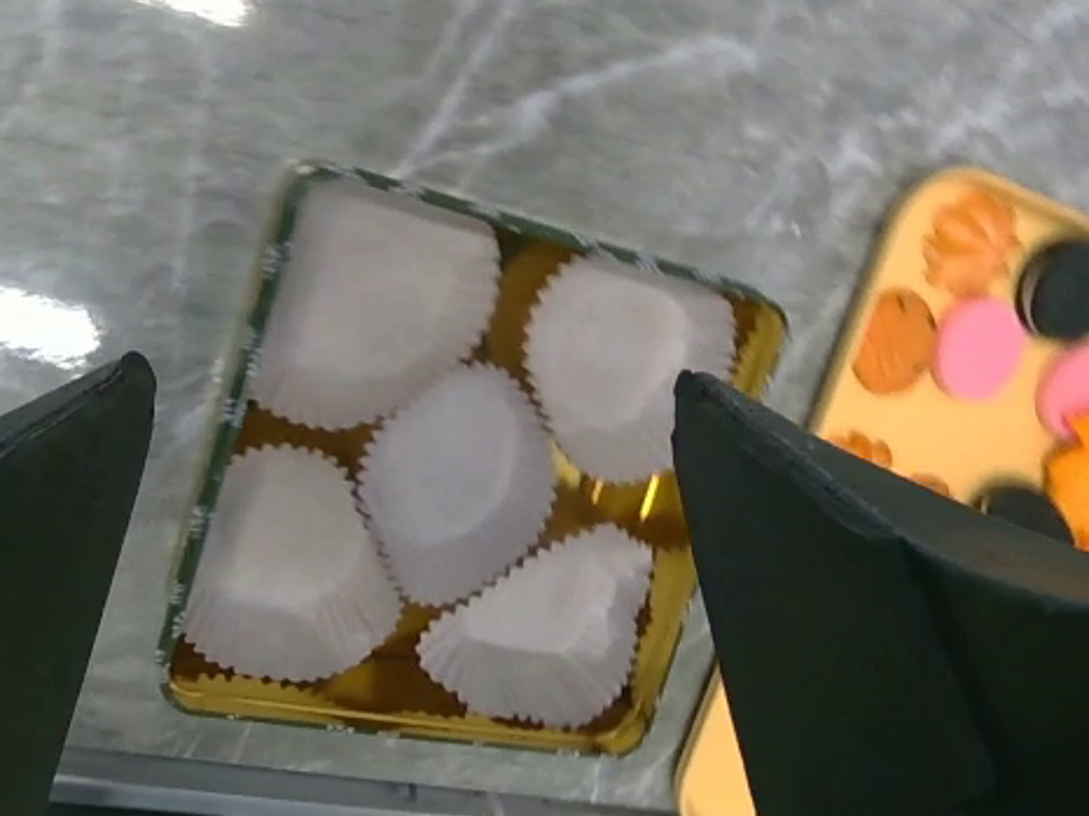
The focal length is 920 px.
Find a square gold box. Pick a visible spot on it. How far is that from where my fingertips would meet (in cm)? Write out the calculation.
Where the fingertips would meet: at (408, 386), depth ≈ 14.9 cm
Square gold box: at (405, 688), depth ≈ 31.3 cm
Forward = object depth − fingertip depth = 31.3 − 14.9 = 16.4 cm
Right of the fingertips ≈ -0.8 cm
Down from the fingertips ≈ 12.4 cm
Distance = √(forward² + right² + down²) = √(16.4² + (-0.8)² + 12.4²) = 20.6 cm
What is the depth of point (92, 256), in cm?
29.2
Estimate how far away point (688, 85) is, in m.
0.338
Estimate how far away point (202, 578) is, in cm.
29.6
